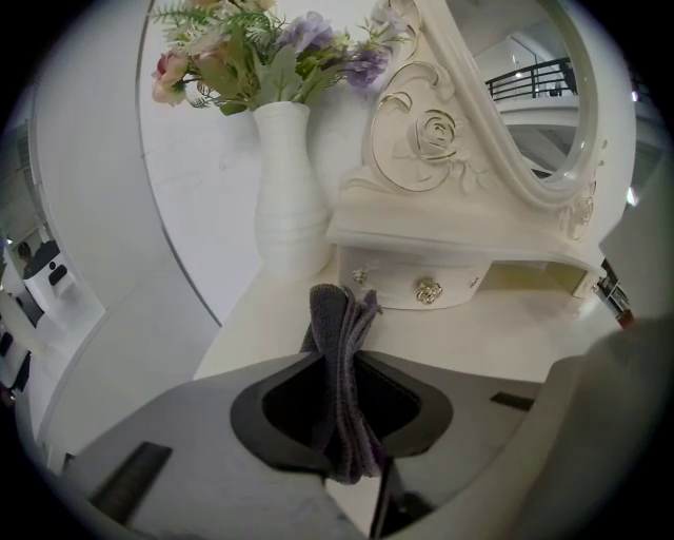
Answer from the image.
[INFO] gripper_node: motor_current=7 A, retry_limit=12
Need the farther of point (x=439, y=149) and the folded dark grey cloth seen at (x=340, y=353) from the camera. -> point (x=439, y=149)
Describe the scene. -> A gripper holds a folded cloth in front of a cream dressing table with a mirror in an ornate carved frame. A vase of flowers stands on the table to the left of a small drawer. The view is a round fisheye image with dark corners.
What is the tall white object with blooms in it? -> It is a vase holding flowers.
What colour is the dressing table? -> The dressing table is cream or off-white.
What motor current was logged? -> The logged motor current was 7 A.
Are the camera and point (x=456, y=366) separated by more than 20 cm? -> no
